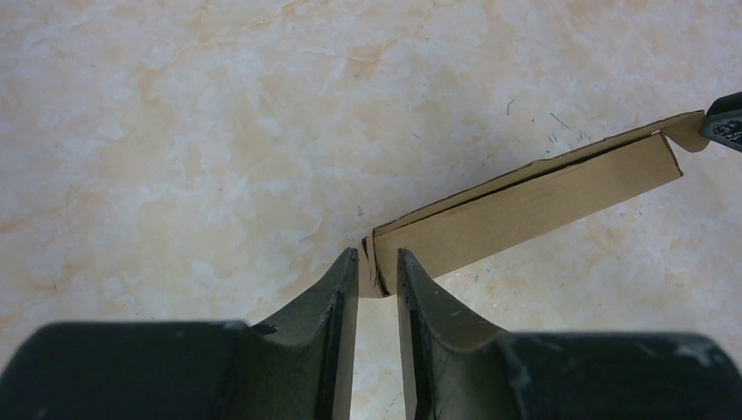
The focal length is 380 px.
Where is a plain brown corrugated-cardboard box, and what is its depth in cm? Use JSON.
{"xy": [539, 197], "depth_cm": 20.5}
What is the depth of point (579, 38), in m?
0.41
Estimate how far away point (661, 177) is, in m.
0.22
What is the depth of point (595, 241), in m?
0.35
